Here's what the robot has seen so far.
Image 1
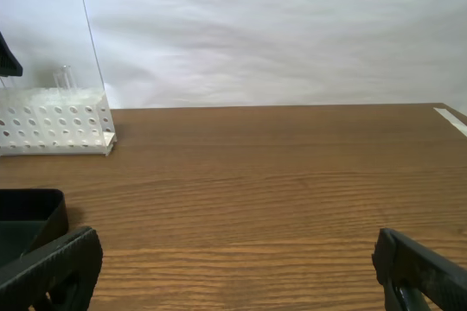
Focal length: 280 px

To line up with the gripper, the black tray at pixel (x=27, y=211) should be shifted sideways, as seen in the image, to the right.
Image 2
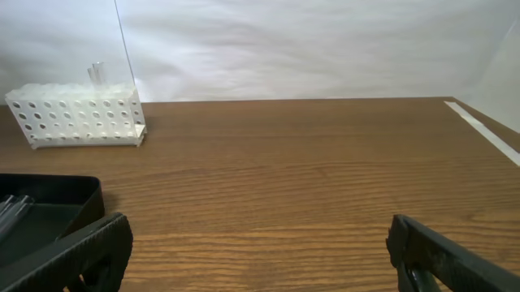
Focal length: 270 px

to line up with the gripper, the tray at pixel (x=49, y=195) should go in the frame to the right.
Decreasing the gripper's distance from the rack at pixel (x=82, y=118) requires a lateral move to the left.
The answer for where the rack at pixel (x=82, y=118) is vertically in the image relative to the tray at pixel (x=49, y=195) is up.
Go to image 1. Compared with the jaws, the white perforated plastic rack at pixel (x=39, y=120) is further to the left in the image.
